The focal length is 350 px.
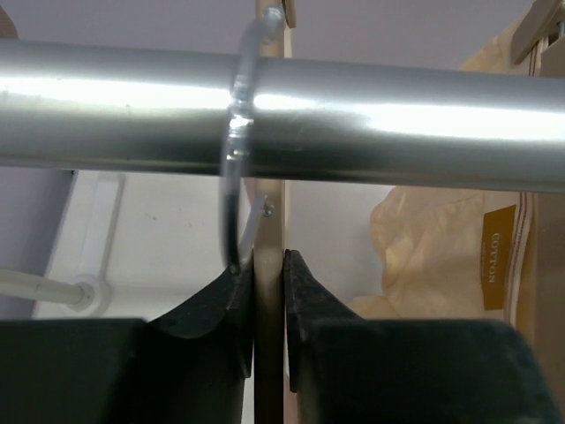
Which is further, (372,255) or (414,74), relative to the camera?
(372,255)

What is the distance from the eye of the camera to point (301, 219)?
52.6 centimetres

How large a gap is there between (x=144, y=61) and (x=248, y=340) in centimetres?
8.2

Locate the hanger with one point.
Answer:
(272, 221)

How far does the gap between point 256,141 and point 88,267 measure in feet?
1.552

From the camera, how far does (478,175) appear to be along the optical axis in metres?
0.093

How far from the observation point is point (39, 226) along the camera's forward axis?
0.501 metres

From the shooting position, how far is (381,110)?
88 mm

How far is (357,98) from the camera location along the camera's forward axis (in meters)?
0.089

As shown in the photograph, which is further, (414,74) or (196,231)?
(196,231)

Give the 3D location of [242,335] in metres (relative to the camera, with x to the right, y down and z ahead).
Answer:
(-0.011, 0.030, 0.087)

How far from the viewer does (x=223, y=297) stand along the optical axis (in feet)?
0.299

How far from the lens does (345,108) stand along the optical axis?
0.286ft

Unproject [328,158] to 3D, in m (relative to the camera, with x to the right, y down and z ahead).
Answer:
(0.011, -0.015, 0.090)

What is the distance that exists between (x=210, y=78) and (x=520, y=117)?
82 millimetres

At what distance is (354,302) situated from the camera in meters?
0.481

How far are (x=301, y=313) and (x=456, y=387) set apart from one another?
5.2cm
